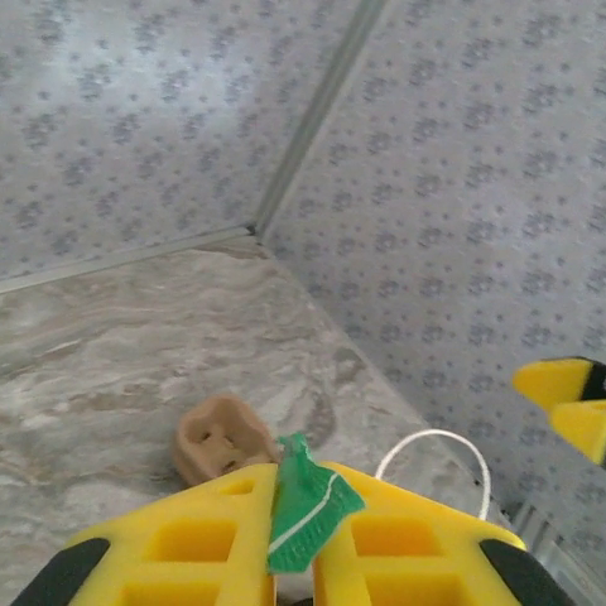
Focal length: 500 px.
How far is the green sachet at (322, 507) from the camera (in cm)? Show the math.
True span: about 1.3 cm
Edges: (274, 502), (358, 511)
Span in pixels = sqrt((358 - 274)^2 + (511 - 502)^2) = 84 px
Depth = focal length * true span / span in pixels = 500 * 1.3 / 84 = 7.7 cm
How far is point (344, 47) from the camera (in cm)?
82.6
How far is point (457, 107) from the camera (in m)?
0.755
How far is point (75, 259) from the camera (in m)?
0.783
